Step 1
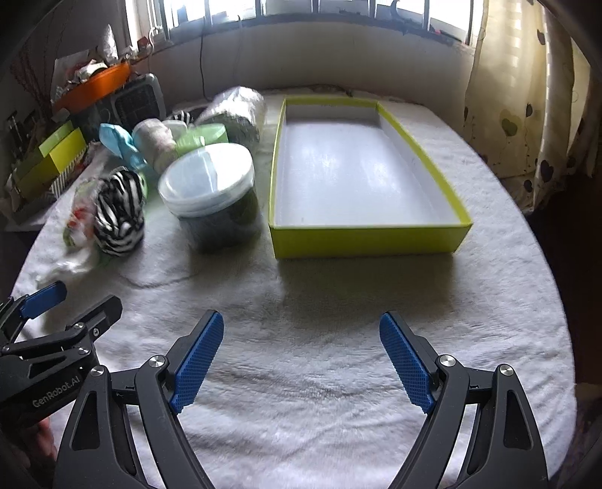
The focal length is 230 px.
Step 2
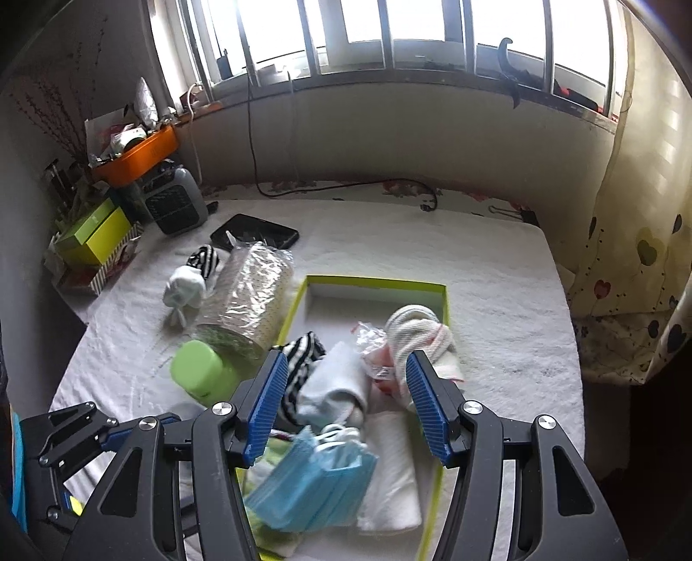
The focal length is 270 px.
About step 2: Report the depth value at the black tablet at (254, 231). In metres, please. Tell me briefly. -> About 0.404 metres from the camera.
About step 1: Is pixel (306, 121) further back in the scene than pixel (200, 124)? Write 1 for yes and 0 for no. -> 1
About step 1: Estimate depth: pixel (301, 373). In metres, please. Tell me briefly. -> The camera is 0.120 metres from pixel (301, 373).
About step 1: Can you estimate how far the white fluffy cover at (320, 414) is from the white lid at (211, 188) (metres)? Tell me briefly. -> I'd say 0.147 metres.
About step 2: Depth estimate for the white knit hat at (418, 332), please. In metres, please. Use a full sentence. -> The camera is 0.181 metres from the white knit hat at (418, 332).
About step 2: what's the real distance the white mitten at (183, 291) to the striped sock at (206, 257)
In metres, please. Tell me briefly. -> It's about 0.062 metres.
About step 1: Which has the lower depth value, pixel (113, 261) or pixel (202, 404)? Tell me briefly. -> Looks like pixel (202, 404).
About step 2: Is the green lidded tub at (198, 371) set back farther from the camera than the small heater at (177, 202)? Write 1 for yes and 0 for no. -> 0
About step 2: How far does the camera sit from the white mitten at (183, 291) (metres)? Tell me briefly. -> 0.297 metres, roughly.
